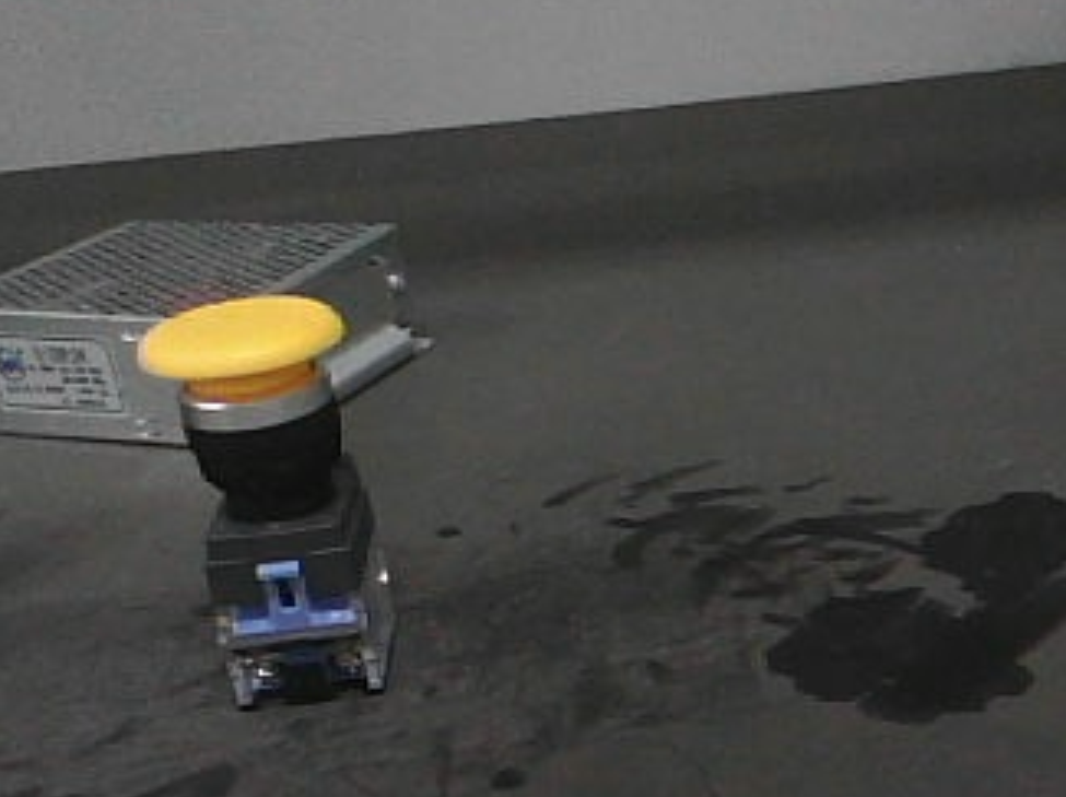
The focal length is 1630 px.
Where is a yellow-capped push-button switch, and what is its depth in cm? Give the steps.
Pixel: (247, 349)
Opposite edges: (147, 366), (341, 334)
Size in the image = sqrt((341 - 147)^2 + (366 - 334)^2) = 197 px
True size: about 3.6 cm
Depth = focal length * true size / size in the image = 1630 * 3.6 / 197 = 29.8 cm
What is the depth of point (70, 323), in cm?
47.3
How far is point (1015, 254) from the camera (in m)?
0.57
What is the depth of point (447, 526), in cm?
41.1
